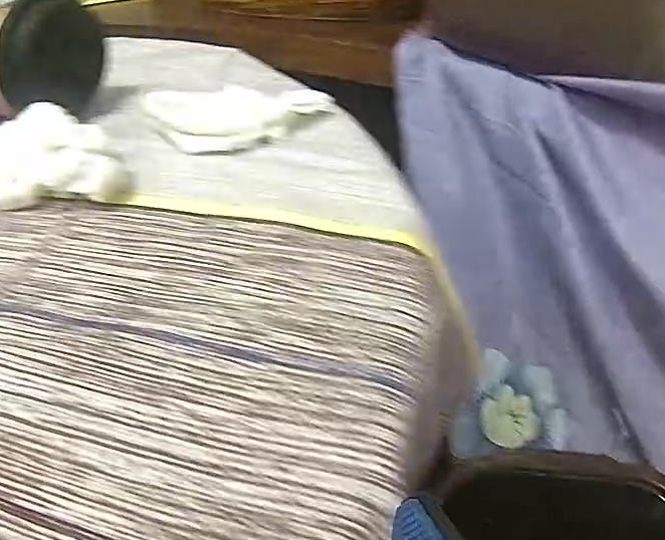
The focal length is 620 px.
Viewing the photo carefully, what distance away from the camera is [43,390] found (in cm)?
17.1

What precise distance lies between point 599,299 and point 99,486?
44.2 centimetres

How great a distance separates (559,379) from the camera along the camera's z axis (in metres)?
0.54

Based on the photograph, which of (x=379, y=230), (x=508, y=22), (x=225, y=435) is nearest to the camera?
(x=225, y=435)

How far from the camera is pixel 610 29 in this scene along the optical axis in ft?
1.48

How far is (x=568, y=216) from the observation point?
486 mm

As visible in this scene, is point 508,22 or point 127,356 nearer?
point 127,356

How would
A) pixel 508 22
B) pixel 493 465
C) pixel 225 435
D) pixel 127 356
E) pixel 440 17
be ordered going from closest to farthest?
pixel 225 435
pixel 127 356
pixel 493 465
pixel 508 22
pixel 440 17

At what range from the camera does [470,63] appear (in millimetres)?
516

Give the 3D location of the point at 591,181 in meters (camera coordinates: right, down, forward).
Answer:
(0.210, -0.073, 0.463)

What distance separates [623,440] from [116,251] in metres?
0.46

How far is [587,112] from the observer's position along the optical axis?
1.530ft

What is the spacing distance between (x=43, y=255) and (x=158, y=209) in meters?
0.06

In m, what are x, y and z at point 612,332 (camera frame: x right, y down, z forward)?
(0.238, 0.045, 0.480)

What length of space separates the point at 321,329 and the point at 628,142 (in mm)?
364

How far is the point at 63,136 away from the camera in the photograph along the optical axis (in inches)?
10.37

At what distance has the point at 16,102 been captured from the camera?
1.048ft

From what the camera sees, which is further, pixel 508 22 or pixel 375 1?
pixel 375 1

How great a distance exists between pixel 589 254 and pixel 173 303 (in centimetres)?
38.0

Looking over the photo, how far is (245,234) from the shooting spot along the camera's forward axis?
0.841ft

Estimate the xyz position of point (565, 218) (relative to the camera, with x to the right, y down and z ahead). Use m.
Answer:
(0.194, -0.045, 0.485)

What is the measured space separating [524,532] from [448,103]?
1.143 ft

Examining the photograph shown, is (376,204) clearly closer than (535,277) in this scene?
Yes
